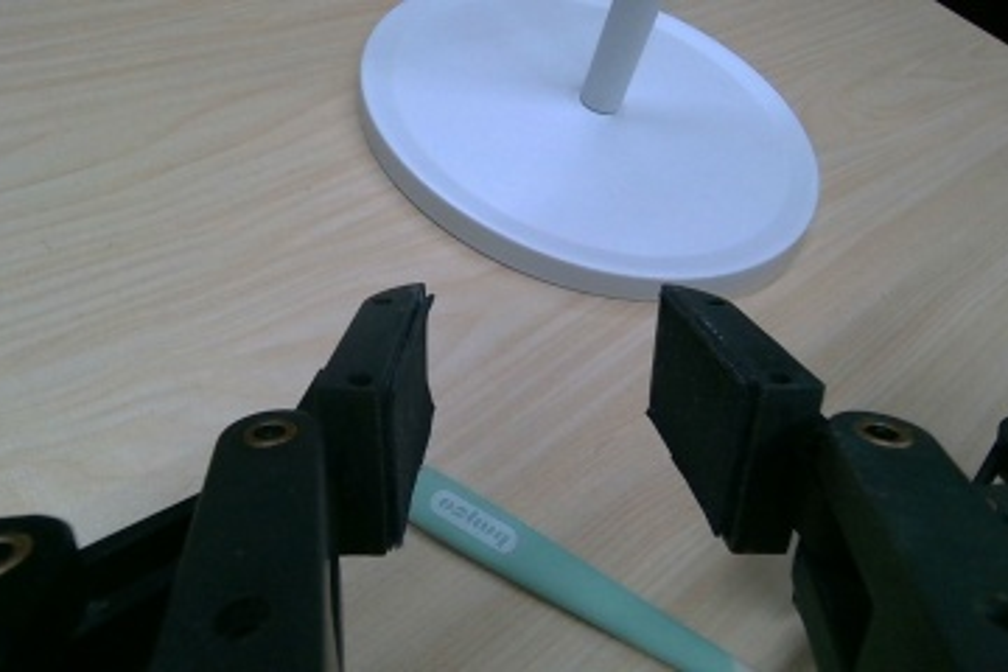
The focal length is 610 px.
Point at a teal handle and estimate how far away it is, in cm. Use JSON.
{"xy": [460, 519], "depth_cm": 15.7}
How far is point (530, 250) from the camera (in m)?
0.211
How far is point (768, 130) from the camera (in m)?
0.289
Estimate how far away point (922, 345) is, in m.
0.242
